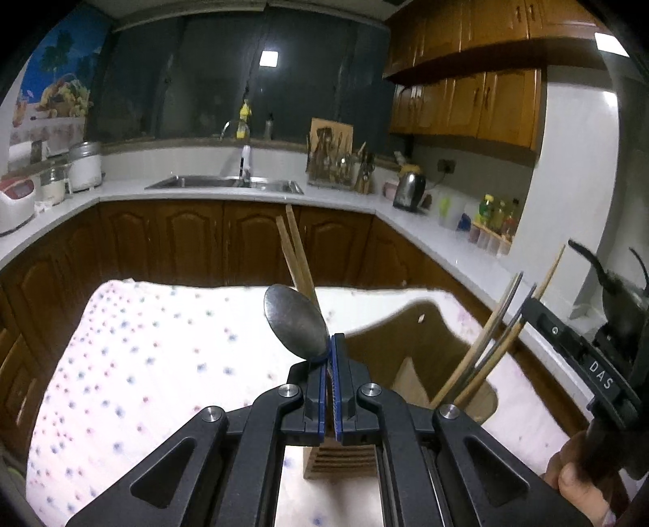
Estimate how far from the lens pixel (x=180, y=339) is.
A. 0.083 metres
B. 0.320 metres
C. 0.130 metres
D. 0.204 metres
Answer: B.
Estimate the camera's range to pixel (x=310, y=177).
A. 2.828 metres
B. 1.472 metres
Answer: B.
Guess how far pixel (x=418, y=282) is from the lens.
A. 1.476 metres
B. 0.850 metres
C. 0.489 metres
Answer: B.
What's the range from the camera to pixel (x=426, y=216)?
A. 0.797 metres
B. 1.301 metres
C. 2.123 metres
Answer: B.
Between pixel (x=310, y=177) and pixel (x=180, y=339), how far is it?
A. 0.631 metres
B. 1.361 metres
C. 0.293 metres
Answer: B.
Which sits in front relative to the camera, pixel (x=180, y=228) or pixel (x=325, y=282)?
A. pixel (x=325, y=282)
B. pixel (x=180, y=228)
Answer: B.
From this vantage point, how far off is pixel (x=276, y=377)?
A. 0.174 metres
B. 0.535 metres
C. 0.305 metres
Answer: C.
